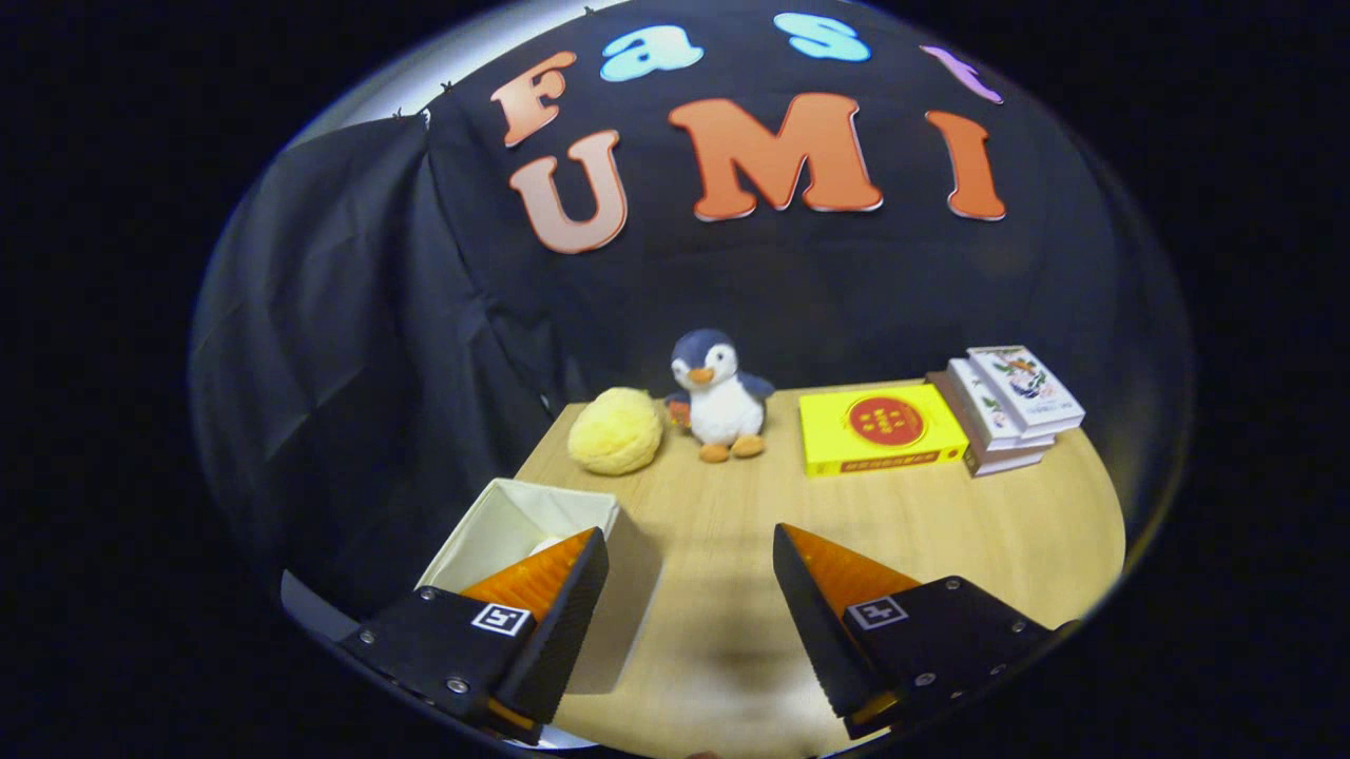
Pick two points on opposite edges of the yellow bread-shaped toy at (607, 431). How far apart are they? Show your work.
Real size ~ 15.1 cm
Edges: (570, 431), (662, 431)
Apparent size = 662 - 570 = 92 px
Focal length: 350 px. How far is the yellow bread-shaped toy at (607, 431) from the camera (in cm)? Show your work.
Distance = focal length * real size / apparent size = 350 * 15.1 / 92 = 57.4 cm
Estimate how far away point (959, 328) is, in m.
0.54
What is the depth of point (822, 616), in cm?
7.2
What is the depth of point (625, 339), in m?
0.87
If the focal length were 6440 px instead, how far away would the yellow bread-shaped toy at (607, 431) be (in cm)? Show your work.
Distance = focal length * real size / apparent size = 6440 * 15.1 / 92 = 1057.0 cm
